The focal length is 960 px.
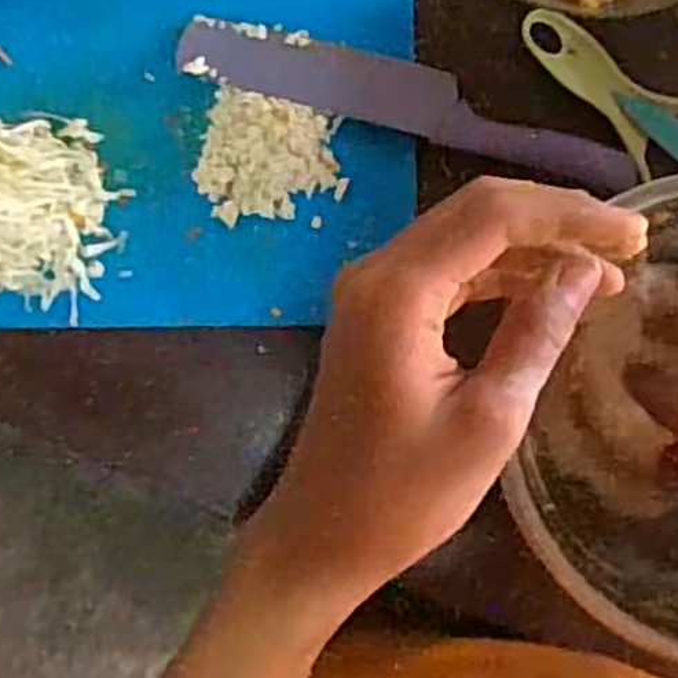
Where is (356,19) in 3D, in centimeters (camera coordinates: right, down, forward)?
(0.9, -16.5, 47.7)

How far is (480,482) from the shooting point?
0.298 meters

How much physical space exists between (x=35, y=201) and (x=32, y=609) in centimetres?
119.3

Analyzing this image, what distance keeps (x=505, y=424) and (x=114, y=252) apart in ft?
0.849

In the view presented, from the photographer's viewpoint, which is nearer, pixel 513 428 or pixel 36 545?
pixel 513 428

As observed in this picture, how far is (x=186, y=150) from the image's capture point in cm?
48.2

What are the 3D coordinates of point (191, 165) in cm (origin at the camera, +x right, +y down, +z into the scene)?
(-7.5, -8.9, 48.0)

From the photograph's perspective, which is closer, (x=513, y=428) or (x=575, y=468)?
(x=513, y=428)

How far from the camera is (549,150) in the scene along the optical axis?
46.6 cm

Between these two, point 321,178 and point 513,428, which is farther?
point 321,178

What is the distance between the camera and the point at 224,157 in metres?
0.469

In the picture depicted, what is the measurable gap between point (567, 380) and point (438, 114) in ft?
0.477

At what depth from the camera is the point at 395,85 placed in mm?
473

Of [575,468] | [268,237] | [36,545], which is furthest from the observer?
[36,545]

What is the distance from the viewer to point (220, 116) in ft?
1.545

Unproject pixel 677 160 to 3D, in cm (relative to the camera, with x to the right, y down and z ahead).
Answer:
(16.4, -8.8, 45.9)

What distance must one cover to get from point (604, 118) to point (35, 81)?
29.3 centimetres

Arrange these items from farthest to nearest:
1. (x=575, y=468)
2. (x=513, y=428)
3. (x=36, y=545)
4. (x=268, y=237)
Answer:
(x=36, y=545) > (x=268, y=237) > (x=575, y=468) > (x=513, y=428)

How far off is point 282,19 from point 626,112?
179 millimetres

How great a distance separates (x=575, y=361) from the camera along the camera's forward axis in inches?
16.87

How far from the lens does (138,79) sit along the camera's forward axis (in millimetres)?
486

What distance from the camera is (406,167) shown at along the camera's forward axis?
0.474 metres

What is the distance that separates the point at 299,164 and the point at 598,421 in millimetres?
184
